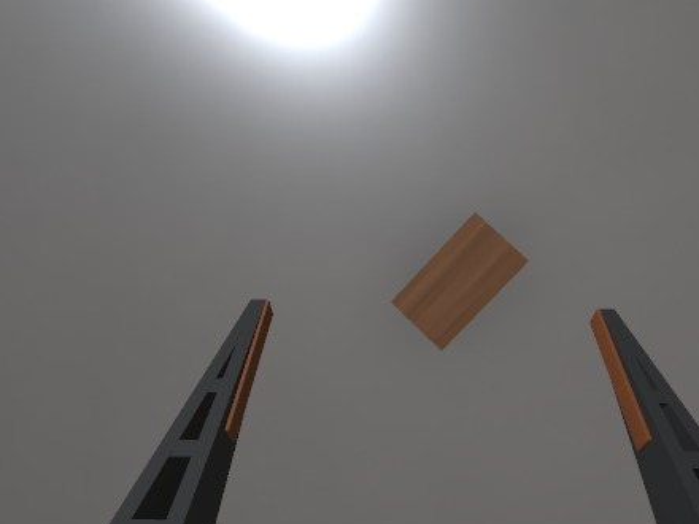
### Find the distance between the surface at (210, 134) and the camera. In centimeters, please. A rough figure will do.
21 cm.

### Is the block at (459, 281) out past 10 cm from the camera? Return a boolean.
True

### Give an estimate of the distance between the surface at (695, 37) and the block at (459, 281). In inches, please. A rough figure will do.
5 in.

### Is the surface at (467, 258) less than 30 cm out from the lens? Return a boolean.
True

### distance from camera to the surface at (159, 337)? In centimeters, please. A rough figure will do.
22 cm.

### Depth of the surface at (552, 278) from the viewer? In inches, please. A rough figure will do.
7 in.

